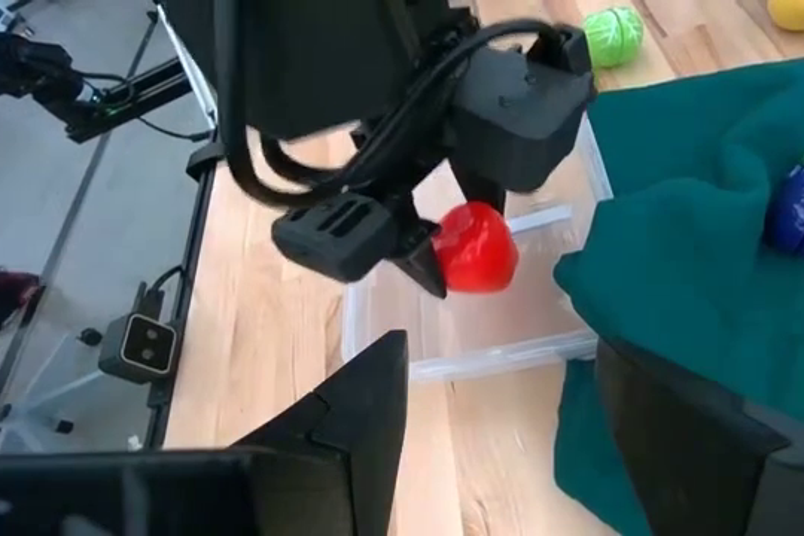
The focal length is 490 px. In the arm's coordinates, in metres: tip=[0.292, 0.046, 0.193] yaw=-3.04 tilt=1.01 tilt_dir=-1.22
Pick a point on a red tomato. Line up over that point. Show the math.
Red tomato: at (474, 244)
Spot straight below the gripper: (599, 498)
Gap right in the picture ≈ -0.043 m
Gap up in the picture ≈ 0.129 m
Picture right, in the arm's axes = (cos(yaw), sin(yaw)) = (cos(-3.04), sin(-3.04)) = (-0.995, -0.101)
Picture up, in the arm's axes = (-sin(yaw), cos(yaw)) = (0.101, -0.995)
Move = gap right × picture right + gap up × picture up = -0.043 × (-0.995, -0.101) + 0.129 × (0.101, -0.995) = (0.056, -0.124) m
New position = tip + move = (0.292, 0.046) + (0.056, -0.124) = (0.348, -0.078) m
Distance to move = √(0.056² + (-0.124)²) = 0.136 m
Lined up to begin with (within 0.02 m)? 0.136 ≥ 0.02, so no
